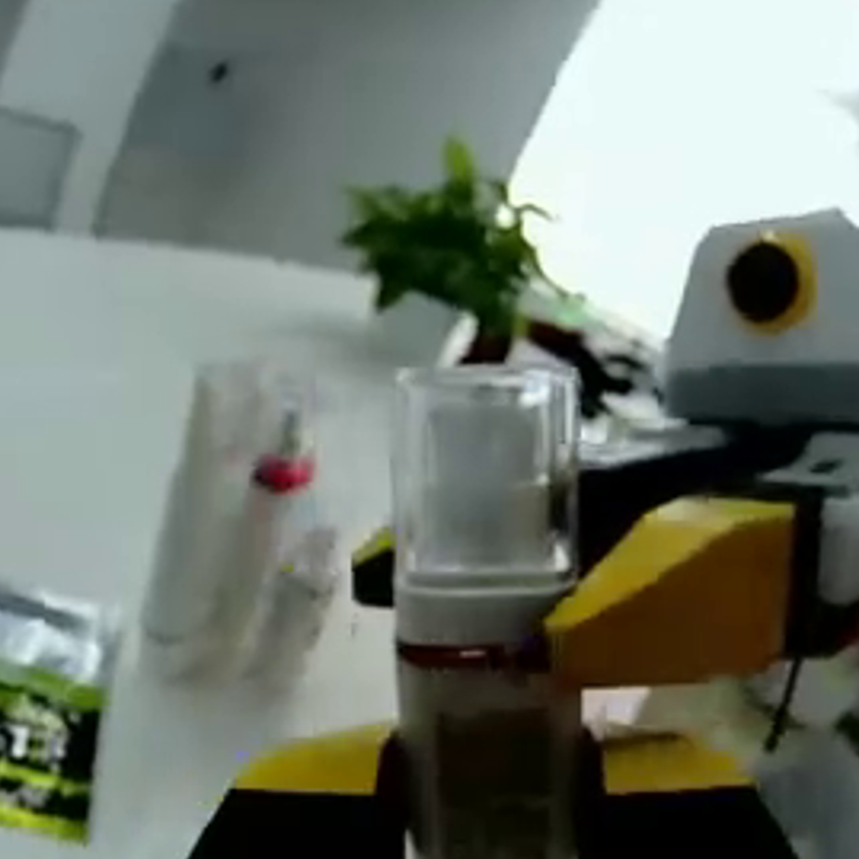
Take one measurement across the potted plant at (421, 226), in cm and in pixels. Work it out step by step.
True size ≈ 33.7 cm
Edge pixels: (356, 192), (528, 284)
Size in pixels = √((528 - 356)² + (284 - 192)²) = 195 px
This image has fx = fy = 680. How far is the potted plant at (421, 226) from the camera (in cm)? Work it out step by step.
Distance = focal length · true size / size in pixels = 680 · 33.7 / 195 = 117.5 cm
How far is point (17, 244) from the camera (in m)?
0.877
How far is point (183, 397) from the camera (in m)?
0.664
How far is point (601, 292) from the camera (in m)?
2.449
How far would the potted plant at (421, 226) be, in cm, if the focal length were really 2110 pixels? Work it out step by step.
Distance = focal length · true size / size in pixels = 2110 · 33.7 / 195 = 364.7 cm
